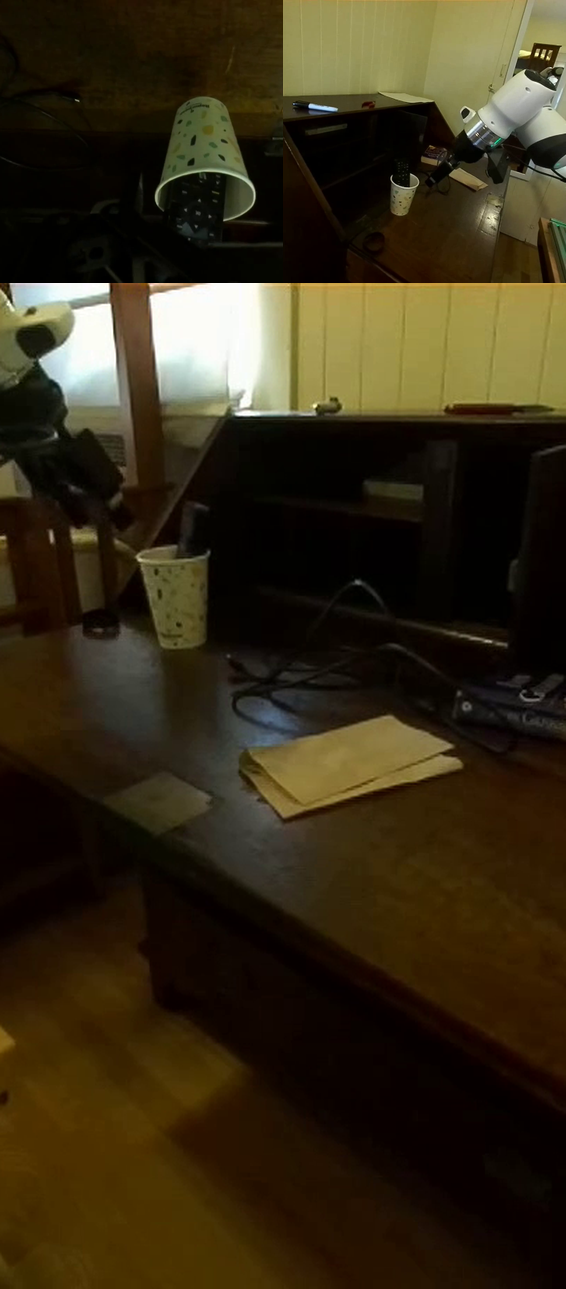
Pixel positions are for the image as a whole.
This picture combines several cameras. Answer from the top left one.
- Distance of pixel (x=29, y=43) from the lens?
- From the viewpoint of this photo, pixel (x=29, y=43) is 11.7 inches away.
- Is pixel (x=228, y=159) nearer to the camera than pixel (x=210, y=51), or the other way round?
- Of pixel (x=210, y=51) and pixel (x=228, y=159), the shallower in depth is pixel (x=228, y=159).
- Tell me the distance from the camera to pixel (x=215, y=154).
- The image puts pixel (x=215, y=154) at a depth of 9.2 inches.
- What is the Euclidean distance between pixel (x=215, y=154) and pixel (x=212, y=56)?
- Straight-line distance, pixel (x=215, y=154) to pixel (x=212, y=56): 4.1 inches.
